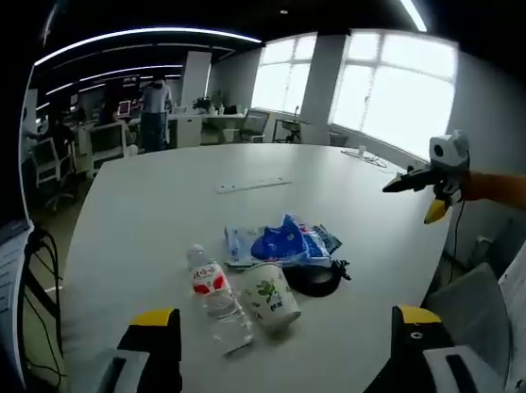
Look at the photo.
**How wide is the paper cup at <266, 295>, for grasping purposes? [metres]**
0.063 m

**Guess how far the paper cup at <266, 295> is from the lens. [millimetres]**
247 mm

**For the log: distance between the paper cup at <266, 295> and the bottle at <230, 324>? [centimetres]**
7.4 cm

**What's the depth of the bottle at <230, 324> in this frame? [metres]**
0.251 m

